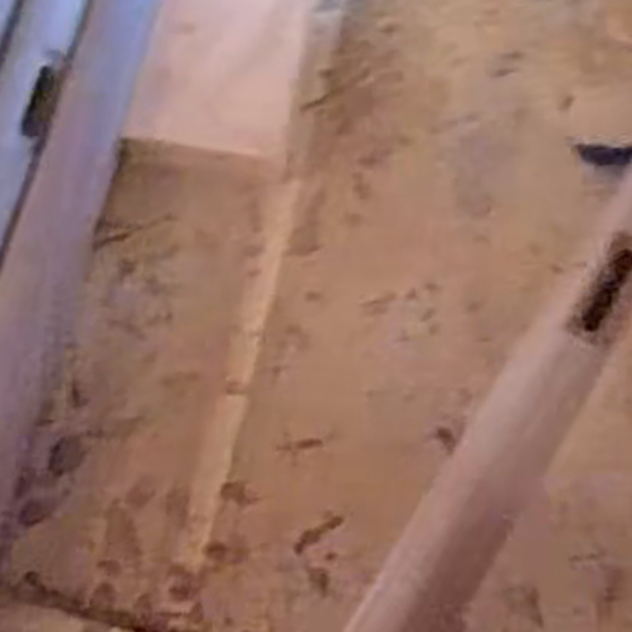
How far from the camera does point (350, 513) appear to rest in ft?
1.896

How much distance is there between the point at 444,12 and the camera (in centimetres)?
69.4

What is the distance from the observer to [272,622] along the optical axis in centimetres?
55.6

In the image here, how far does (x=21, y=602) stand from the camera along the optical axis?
55.2 cm

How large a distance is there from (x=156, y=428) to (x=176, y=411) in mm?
14

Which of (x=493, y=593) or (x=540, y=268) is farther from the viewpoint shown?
(x=540, y=268)

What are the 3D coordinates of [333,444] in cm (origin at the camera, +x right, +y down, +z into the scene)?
(0.9, 6.6, 59.2)

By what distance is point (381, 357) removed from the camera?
1.994ft

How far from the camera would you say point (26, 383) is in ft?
1.916

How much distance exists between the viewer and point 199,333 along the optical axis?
2.029 ft

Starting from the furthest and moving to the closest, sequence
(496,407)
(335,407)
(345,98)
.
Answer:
1. (345,98)
2. (335,407)
3. (496,407)

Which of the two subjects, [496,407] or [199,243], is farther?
[199,243]

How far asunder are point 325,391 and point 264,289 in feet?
0.224

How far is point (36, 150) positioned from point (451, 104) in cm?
24.1

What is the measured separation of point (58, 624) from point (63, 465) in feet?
0.260

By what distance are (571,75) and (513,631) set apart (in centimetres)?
32.2

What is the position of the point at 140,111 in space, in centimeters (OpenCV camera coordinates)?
(-9.8, -11.5, 63.0)

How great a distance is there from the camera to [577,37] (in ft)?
2.223

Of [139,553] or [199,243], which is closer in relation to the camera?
[139,553]

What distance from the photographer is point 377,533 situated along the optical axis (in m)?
0.570

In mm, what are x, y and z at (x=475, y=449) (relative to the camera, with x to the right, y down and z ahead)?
(74, 62, 528)

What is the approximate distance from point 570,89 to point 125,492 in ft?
1.123

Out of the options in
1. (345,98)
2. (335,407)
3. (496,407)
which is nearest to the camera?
(496,407)
